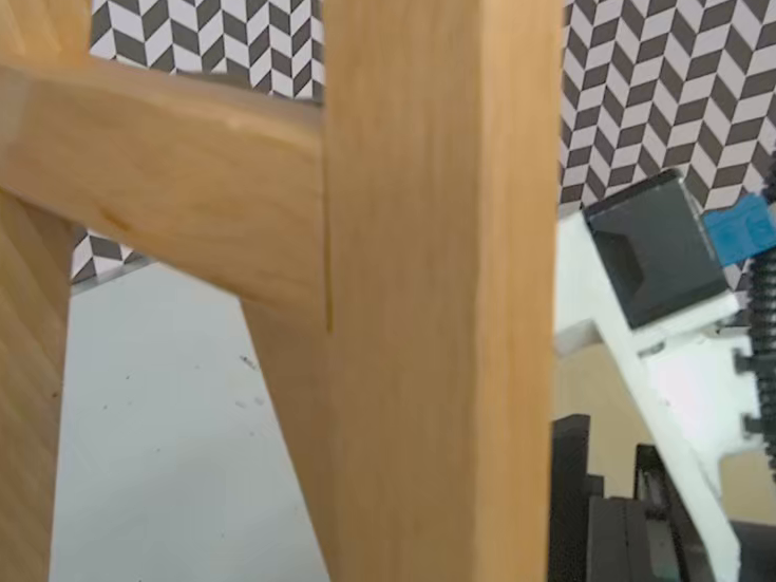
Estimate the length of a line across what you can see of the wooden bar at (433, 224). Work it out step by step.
Real span ≈ 2.1 cm
Opposite edges: (327, 224), (553, 224)
Span in the image = 553 − 327 = 226 px
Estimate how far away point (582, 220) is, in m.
0.188
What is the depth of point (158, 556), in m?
0.402
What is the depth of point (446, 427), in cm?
6.3
